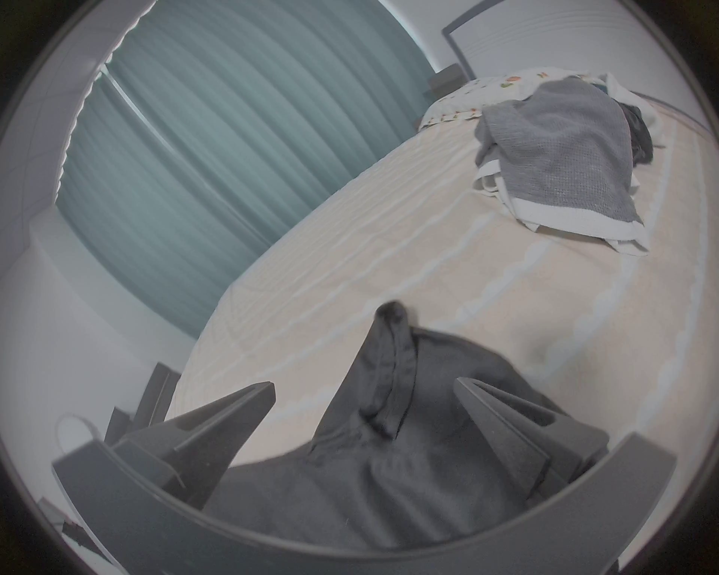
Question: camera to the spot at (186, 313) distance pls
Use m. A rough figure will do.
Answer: About 1.64 m.

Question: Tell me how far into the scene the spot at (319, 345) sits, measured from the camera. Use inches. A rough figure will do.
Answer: About 9 in.

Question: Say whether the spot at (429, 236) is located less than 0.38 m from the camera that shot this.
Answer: Yes.

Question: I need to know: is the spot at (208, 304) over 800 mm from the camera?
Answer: Yes.

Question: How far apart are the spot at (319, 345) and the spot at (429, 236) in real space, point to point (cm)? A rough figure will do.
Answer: About 20 cm.

